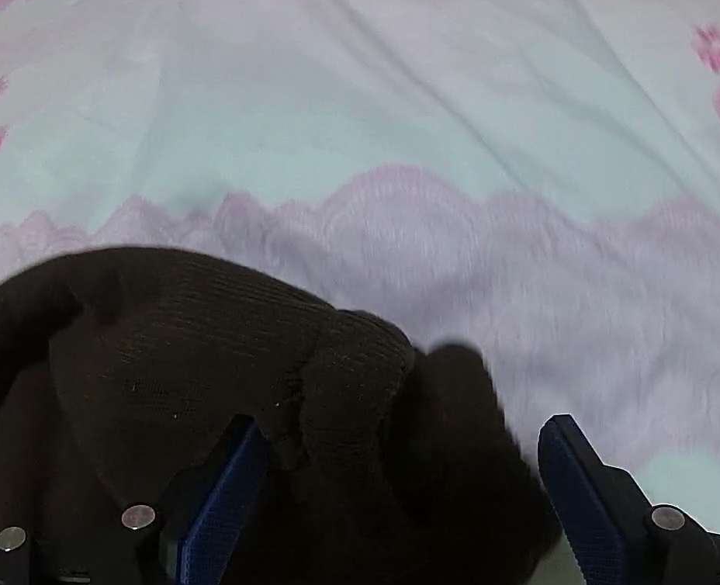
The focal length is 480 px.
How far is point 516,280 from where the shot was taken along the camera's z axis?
196 millimetres

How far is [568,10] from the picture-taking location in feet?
0.823

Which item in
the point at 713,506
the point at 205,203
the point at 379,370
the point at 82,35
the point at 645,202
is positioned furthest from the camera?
the point at 82,35

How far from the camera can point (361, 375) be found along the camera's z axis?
0.417 ft

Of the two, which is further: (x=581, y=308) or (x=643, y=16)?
(x=643, y=16)

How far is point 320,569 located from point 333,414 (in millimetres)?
57

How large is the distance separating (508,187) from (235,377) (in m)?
0.148

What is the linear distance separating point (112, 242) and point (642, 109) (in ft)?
0.988

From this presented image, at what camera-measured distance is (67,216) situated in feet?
0.817

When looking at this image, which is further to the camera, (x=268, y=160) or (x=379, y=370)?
(x=268, y=160)

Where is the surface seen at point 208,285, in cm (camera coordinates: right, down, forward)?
(-4.7, -0.2, 14.3)

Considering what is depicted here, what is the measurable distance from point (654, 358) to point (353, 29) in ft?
0.818

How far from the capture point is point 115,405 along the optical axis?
13.9 cm

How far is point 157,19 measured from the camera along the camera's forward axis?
0.310 meters

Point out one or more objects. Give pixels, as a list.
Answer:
- dark brown pants (209, 441)

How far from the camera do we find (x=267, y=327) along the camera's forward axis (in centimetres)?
13.6

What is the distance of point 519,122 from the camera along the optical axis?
221mm

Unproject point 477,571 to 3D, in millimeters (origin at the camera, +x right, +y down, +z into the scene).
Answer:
(37, 93, 137)
